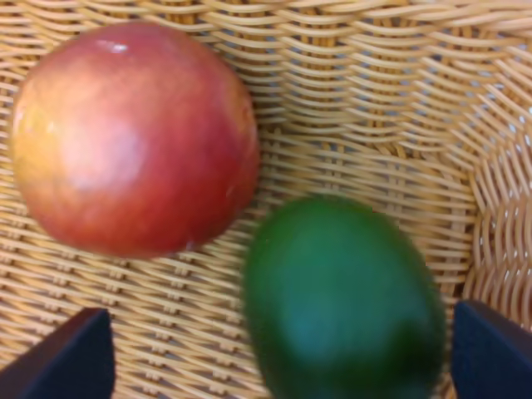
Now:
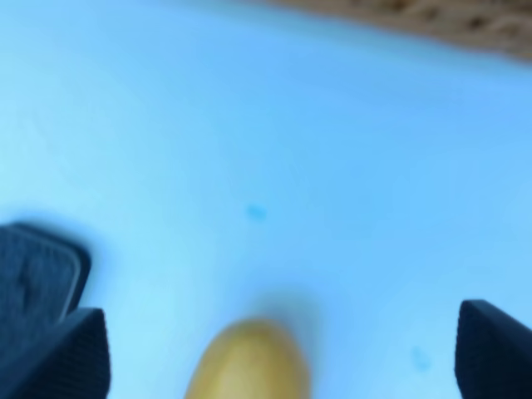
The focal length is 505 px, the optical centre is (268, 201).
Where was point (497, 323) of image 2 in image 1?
on the gripper
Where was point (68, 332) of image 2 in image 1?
on the gripper
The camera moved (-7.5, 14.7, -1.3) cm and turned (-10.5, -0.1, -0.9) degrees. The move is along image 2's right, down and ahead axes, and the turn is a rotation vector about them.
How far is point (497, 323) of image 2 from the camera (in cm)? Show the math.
Same point in image 1: it moves with the camera, so can't triangulate
Depth by eye ≈ 10.2 cm
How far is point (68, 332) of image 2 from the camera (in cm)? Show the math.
Same point in image 1: it moves with the camera, so can't triangulate
Depth by eye ≈ 10.3 cm
